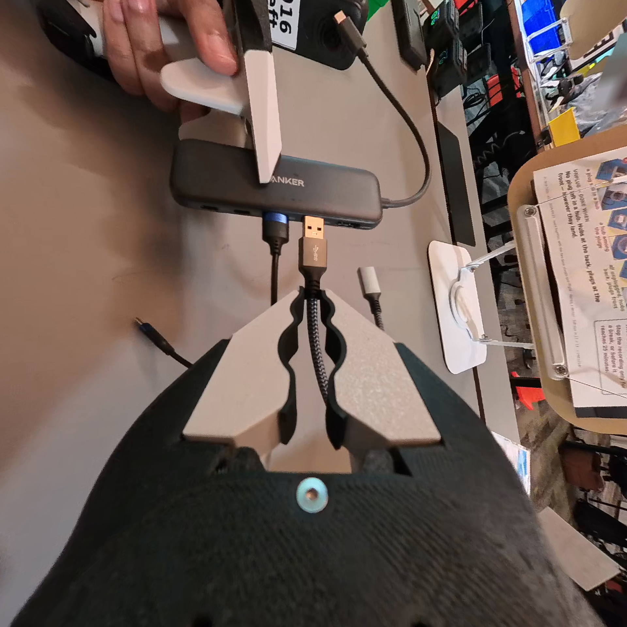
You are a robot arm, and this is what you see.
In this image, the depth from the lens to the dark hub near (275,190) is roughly 14.7 cm.
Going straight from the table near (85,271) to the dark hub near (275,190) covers 13.1 cm.
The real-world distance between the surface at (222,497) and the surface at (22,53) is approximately 27.5 cm.
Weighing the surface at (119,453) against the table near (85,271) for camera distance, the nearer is the surface at (119,453).
